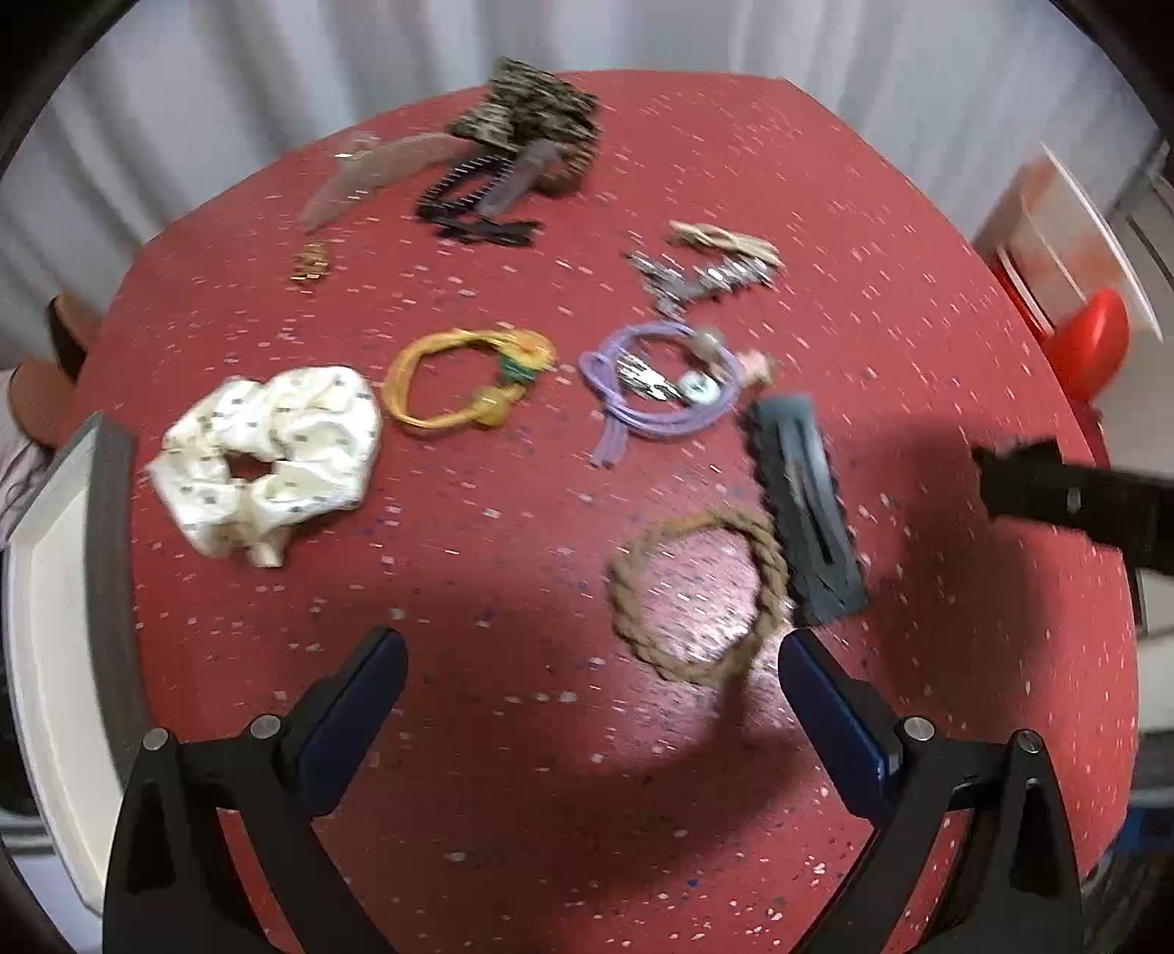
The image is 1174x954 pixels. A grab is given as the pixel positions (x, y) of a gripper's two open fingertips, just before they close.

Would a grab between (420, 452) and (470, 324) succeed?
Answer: Yes

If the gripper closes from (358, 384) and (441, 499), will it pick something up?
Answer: No

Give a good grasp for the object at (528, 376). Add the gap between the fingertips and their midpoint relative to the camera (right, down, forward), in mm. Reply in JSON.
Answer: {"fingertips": [[419, 335], [517, 435]], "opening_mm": 68, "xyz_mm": [-49, -47, 165]}

